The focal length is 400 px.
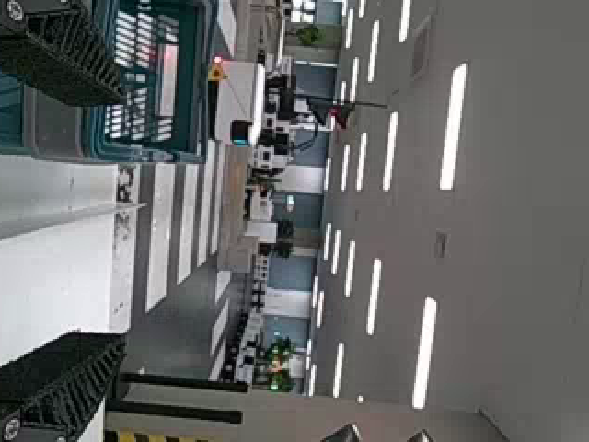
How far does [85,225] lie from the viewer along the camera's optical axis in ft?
1.764

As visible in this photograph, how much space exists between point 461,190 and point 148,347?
3187 millimetres

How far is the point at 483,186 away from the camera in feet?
11.432

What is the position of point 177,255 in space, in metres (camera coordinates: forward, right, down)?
(3.993, -1.188, 0.345)

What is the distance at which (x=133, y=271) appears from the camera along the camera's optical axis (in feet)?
9.137

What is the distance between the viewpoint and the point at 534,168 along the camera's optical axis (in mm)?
2788

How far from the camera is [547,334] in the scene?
2501 mm

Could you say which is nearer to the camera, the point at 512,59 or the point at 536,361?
the point at 536,361

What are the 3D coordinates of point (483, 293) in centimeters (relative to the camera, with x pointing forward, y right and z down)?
(330.6, 152.3, 59.0)

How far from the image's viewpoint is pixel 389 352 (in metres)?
5.577

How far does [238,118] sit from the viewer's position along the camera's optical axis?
3612 mm

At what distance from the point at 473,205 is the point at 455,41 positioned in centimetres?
199.4

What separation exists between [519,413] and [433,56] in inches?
160.95

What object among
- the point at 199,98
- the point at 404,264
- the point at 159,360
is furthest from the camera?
the point at 404,264

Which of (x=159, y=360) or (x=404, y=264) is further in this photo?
(x=404, y=264)

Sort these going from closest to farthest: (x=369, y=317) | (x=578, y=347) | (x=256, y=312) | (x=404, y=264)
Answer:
(x=578, y=347) → (x=404, y=264) → (x=369, y=317) → (x=256, y=312)

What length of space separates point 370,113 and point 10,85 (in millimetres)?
8550

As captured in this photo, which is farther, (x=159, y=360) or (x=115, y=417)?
(x=159, y=360)

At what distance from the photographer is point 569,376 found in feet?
7.512

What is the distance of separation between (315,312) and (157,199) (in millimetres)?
9240

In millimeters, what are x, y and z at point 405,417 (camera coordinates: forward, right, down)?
(2941, 805, 1429)

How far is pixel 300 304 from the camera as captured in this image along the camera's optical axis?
12111mm

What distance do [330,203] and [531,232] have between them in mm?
8834
